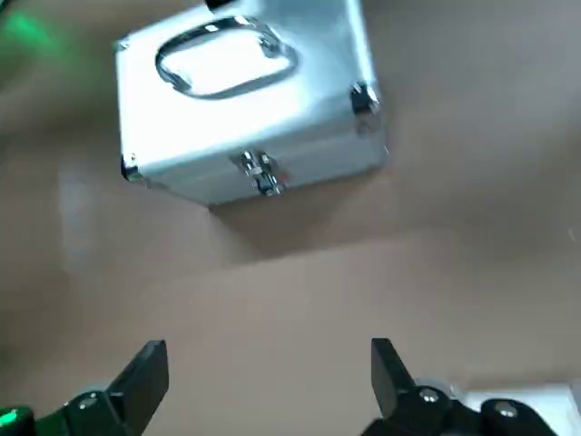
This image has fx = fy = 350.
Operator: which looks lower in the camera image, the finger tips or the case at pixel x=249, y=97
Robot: the finger tips
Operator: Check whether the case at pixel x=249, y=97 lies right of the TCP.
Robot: no
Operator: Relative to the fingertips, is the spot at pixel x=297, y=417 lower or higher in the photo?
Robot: lower
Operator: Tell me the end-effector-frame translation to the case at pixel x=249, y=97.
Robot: left by 1.1 inches, up by 5.6 inches, forward by 6.5 inches
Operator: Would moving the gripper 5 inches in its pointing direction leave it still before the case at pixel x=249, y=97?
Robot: yes
